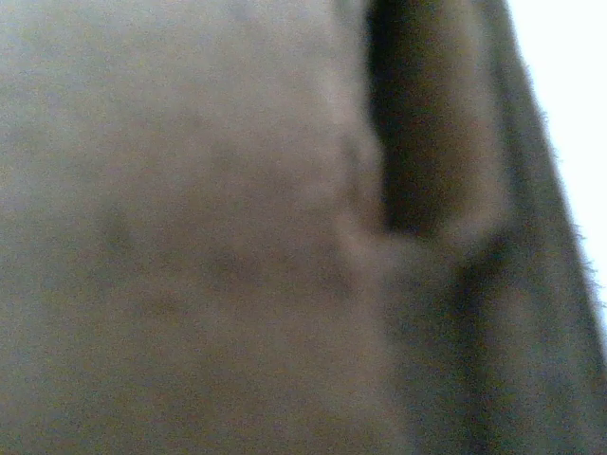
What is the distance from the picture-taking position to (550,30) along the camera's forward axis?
8.83 inches

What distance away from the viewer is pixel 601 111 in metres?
0.209

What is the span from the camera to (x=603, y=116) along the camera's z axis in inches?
8.19

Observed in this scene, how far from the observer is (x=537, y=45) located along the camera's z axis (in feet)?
0.718

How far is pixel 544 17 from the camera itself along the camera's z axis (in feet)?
0.742
